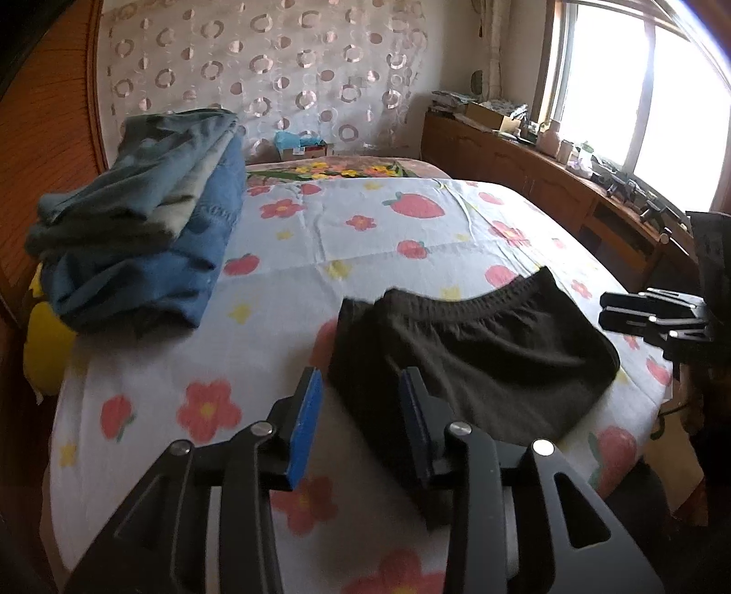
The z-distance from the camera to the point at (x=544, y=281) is 8.5 inches.
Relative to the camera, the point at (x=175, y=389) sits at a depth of 5.9 inches.
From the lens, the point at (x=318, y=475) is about 5.1 inches away.
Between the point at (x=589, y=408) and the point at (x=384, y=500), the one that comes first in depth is the point at (x=384, y=500).
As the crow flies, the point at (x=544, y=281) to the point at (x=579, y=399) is 4.4 inches.
